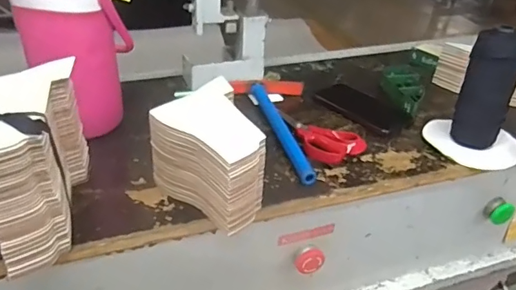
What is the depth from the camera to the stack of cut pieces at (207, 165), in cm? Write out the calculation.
Opposite edges: (222, 76), (222, 230)
Physical size across the view ≈ 18.4 cm
Apparent size = 230 − 76 = 154 px
Focal length ≈ 470 px
Depth = focal length × physical size / apparent size = 470 × 18.4 / 154 = 56.2 cm
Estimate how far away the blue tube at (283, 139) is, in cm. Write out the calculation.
Opposite edges: (254, 83), (311, 184)
Physical size across the view ≈ 17.3 cm
Apparent size = √((311 − 254)² + (184 − 83)²) = 116 px
Depth = focal length × physical size / apparent size = 470 × 17.3 / 116 = 70.1 cm
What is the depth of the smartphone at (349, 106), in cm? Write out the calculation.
Opposite edges: (315, 92), (391, 130)
Physical size across the view ≈ 14.4 cm
Apparent size = √((391 − 315)² + (130 − 92)²) = 85 px
Depth = focal length × physical size / apparent size = 470 × 14.4 / 85 = 79.6 cm
